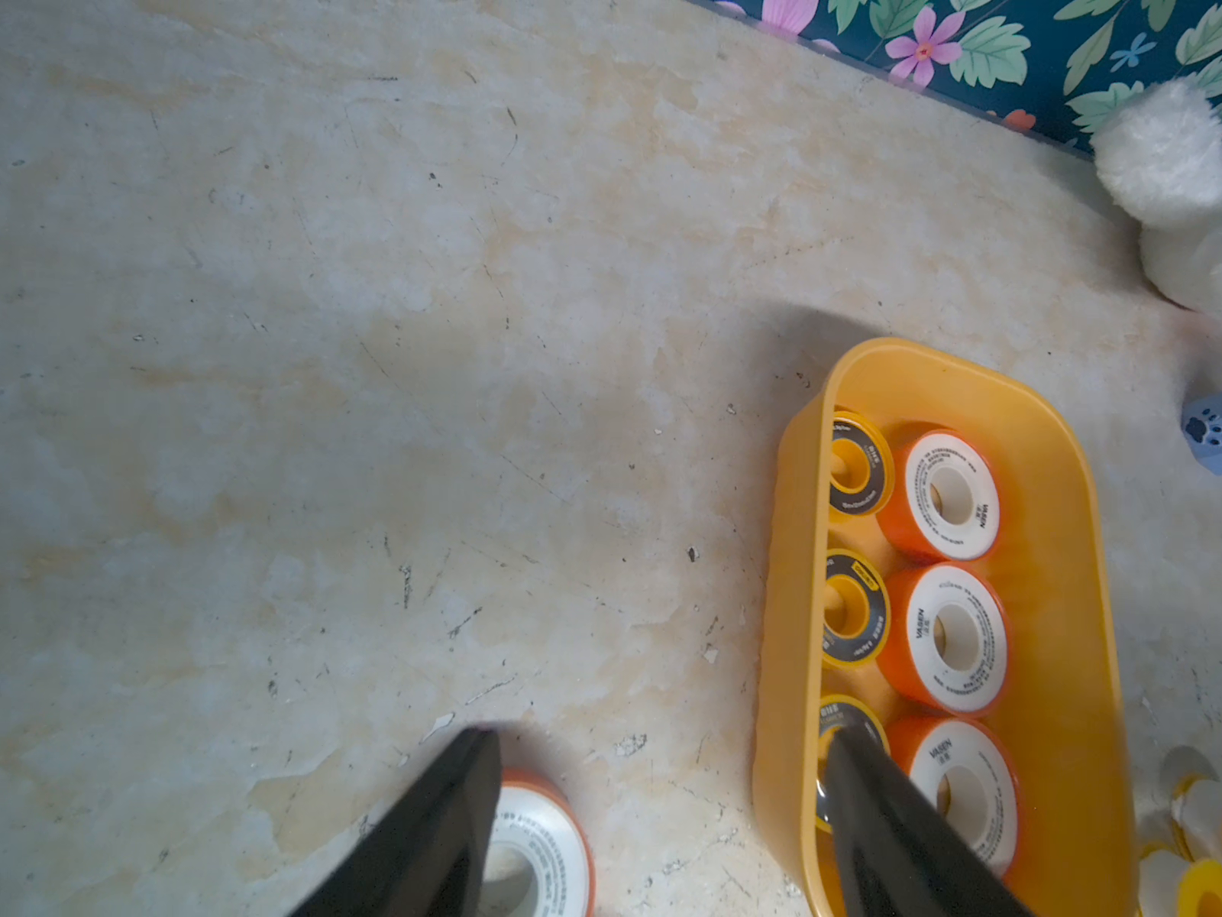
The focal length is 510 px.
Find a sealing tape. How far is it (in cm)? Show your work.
Position in the image: (937, 520)
Edges: (928, 557), (960, 438)
Apparent size = √((960 - 928)² + (557 - 438)²) = 123 px
Real size ≈ 6.9 cm
Distance from the camera = focal length · real size / apparent size = 510 · 6.9 / 123 = 28.6 cm
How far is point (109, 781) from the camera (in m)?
0.173
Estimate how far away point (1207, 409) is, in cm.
40.5
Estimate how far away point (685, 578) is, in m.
0.254
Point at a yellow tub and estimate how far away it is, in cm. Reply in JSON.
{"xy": [1055, 720], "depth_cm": 24.4}
